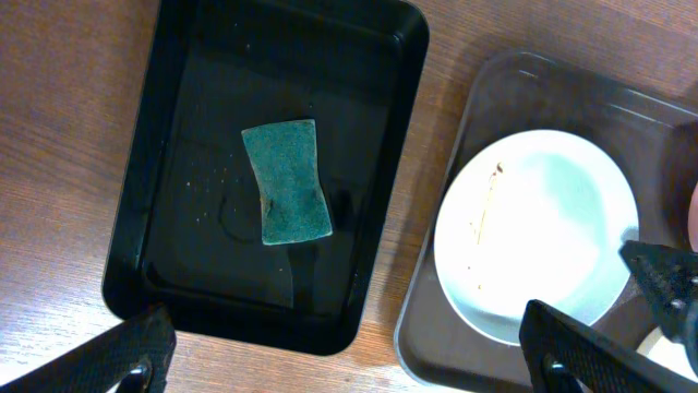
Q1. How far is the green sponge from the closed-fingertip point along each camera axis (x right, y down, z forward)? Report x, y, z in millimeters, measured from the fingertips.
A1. (-51, -73, 167)

